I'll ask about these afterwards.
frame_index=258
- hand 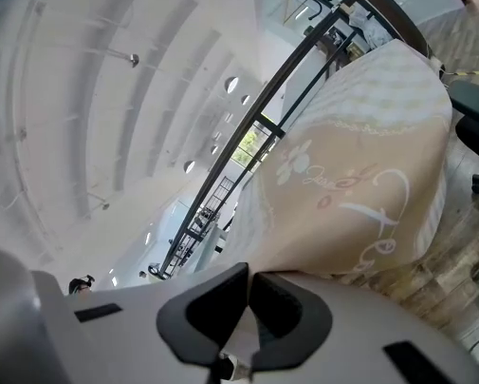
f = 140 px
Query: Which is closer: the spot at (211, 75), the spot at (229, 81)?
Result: the spot at (229, 81)
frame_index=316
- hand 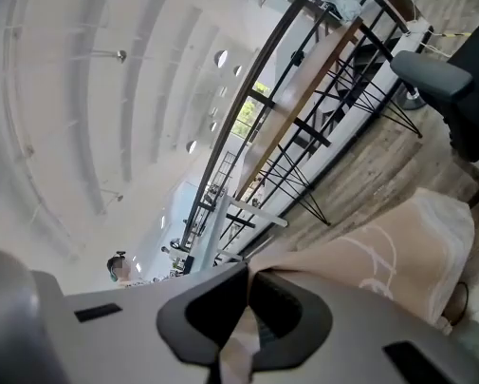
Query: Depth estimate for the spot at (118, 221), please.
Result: 340 cm
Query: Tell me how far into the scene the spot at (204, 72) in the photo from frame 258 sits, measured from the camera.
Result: 366 cm
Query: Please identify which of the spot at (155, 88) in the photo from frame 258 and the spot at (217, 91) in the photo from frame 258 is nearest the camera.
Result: the spot at (155, 88) in the photo from frame 258
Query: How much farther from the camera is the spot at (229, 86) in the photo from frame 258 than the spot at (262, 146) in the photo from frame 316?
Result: 277 cm
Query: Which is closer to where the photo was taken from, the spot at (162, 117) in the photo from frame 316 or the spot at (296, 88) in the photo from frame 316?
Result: the spot at (296, 88) in the photo from frame 316
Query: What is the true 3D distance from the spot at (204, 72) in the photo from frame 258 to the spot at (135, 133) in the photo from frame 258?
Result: 271 cm
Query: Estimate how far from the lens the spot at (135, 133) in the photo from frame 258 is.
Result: 322 cm
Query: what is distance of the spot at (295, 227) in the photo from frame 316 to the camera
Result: 134 cm
